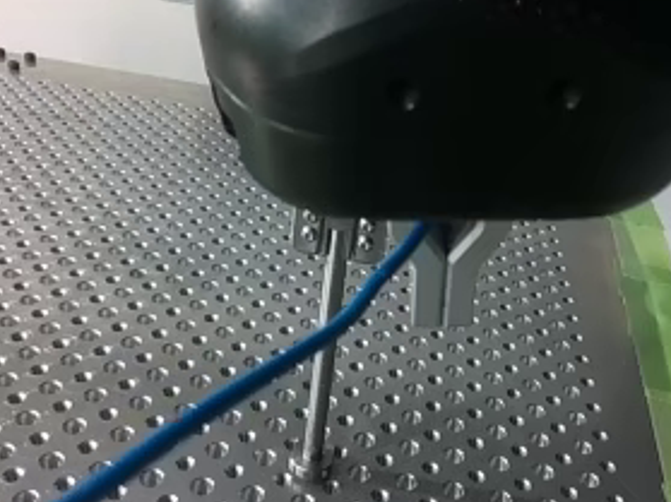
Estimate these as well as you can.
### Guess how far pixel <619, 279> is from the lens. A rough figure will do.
19 in, roughly.

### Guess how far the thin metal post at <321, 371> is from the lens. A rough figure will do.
11 in, roughly.

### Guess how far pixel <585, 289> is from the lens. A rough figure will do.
18 in, roughly.

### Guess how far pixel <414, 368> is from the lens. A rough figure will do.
14 in, roughly.

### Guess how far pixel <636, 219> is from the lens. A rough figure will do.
22 in, roughly.

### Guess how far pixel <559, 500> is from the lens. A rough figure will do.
12 in, roughly.

